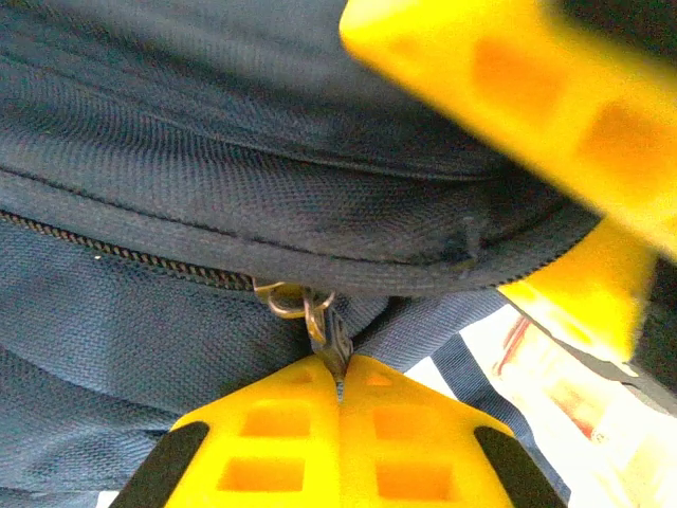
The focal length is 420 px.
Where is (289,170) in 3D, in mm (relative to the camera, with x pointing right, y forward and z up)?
(-8, 72, 14)

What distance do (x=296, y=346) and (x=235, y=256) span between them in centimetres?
2.9

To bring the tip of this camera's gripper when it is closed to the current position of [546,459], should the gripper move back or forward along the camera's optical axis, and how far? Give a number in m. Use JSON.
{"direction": "forward", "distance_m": 0.161}

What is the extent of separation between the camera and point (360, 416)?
67 mm

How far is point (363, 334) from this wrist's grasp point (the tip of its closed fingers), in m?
0.012

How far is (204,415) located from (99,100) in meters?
0.057

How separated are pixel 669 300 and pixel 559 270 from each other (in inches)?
0.71

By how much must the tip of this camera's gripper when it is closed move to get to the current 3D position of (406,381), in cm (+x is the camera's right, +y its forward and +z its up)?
(1.2, -1.7, 0.5)

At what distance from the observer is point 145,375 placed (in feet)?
0.273

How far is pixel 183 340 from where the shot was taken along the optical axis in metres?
0.082

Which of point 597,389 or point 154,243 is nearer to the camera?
point 154,243

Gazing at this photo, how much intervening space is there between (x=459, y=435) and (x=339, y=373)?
2.9 centimetres

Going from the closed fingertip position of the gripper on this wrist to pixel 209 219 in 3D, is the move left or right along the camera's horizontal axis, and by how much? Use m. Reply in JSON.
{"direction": "left", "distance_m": 0.021}

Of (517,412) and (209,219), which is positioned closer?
(209,219)

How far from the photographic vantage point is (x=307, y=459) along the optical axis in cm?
5.6

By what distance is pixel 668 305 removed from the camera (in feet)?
0.232

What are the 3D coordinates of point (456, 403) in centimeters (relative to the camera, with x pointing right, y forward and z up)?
(2.0, 7.1, -2.6)

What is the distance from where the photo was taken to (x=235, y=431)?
6.3cm

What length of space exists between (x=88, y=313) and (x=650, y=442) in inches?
14.10

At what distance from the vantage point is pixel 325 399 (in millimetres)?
71

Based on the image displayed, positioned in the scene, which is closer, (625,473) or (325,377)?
(325,377)

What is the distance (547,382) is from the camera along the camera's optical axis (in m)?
0.265

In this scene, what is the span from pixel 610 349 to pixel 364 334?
5.0cm

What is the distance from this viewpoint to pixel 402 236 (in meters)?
0.067

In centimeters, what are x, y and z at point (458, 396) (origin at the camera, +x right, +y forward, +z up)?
(7.1, 24.1, -8.4)
